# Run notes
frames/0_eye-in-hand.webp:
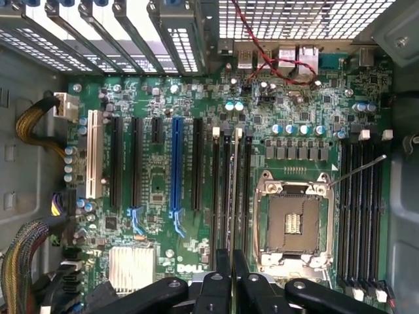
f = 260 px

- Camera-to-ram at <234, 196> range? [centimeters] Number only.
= 25.2
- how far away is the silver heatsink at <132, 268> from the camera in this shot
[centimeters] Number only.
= 25.3
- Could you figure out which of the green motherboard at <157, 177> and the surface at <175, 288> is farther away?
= green motherboard at <157, 177>
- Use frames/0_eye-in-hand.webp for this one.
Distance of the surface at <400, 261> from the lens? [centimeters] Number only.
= 23.3
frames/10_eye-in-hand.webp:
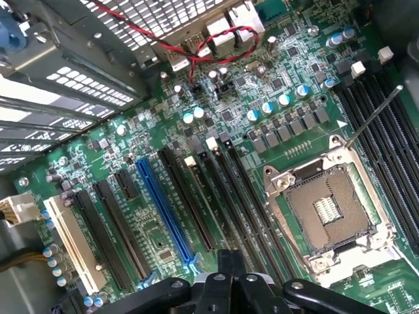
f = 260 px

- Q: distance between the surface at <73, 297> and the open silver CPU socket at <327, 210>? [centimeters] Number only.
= 22.1
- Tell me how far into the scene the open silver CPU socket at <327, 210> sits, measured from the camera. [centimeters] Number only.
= 20.2
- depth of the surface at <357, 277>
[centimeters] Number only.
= 20.3
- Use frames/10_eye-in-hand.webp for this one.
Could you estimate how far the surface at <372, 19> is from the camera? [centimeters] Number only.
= 19.1
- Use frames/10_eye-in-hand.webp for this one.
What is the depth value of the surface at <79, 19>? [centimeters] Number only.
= 12.2
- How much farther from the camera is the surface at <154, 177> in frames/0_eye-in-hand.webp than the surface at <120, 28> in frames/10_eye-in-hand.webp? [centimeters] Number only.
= 11.7
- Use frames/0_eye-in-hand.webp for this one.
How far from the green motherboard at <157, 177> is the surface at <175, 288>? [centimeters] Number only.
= 17.8
